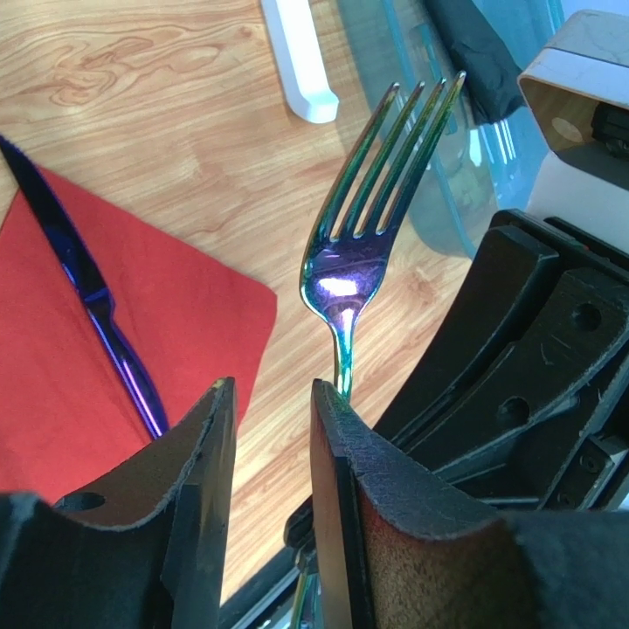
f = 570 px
Operator: From the tips of the fingers, how far forward along the approach axis is the red napkin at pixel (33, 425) (centimetres)? Return JSON.
Robot: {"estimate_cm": 8.1}
Operator: How close are the fingertips to the fork, distance-wise (centimetres)? Return JSON.
Robot: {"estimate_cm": 4.1}
Operator: Which way must you shift to be aligned with the red napkin: left or right? Return JSON.
Robot: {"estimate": "left"}
